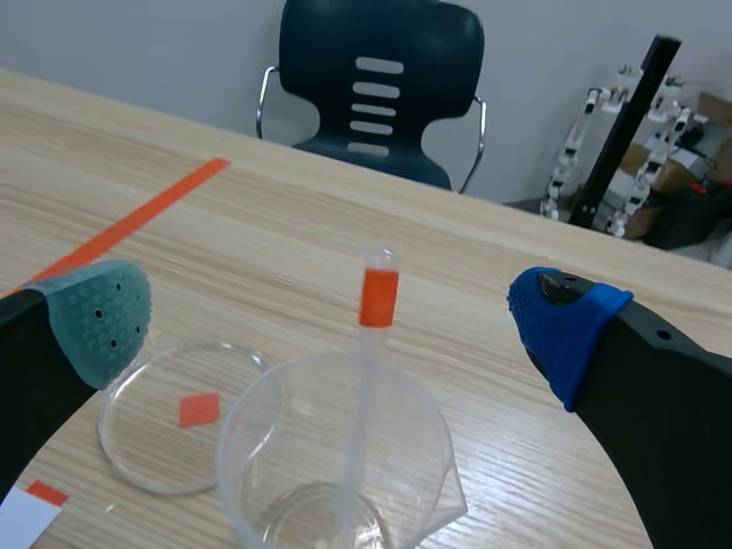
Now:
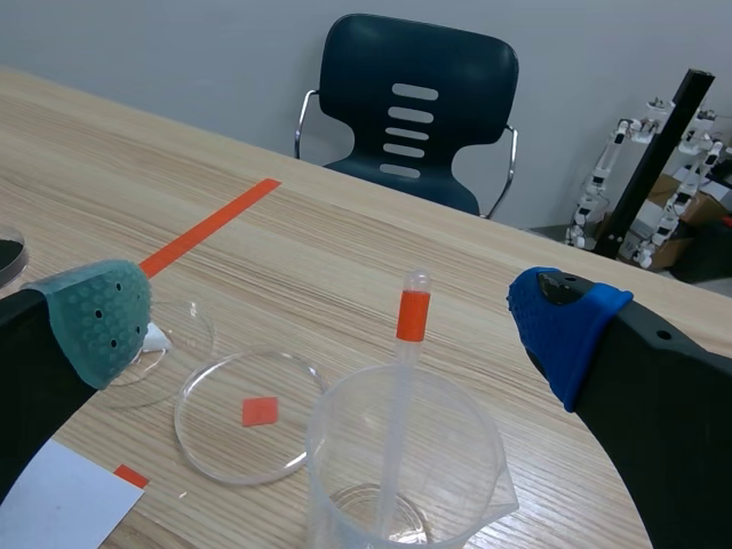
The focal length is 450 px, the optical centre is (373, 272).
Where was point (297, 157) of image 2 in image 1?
[259, 137]
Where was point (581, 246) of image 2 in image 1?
[556, 219]
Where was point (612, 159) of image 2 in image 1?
[583, 130]
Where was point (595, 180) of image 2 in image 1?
[567, 151]
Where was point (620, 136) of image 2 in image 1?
[590, 106]
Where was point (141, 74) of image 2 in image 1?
[87, 55]
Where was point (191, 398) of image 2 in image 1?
[121, 400]
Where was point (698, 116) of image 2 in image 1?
[666, 82]
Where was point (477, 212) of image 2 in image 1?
[449, 187]
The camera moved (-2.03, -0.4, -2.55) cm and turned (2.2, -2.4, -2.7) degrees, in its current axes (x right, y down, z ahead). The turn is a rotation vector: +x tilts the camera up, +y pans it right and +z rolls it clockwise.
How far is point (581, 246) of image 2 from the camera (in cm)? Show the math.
Same point in image 1: (556, 219)
Lens distortion: small
With the camera's turn undone = (556, 219) rotated by (-2.2, 2.4, 2.7) degrees = (580, 245)
Disparity in x = 580 − 581 = -1 px, too small to triangulate
Depth by eye ≈ 181.8 cm
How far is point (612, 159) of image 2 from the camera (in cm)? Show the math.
Same point in image 1: (583, 130)
Lens distortion: small
With the camera's turn undone = (583, 130) rotated by (-2.2, 2.4, 2.7) degrees = (610, 157)
Disparity in x = 610 − 612 = -2 px, too small to triangulate
Depth by eye ≈ 157.9 cm
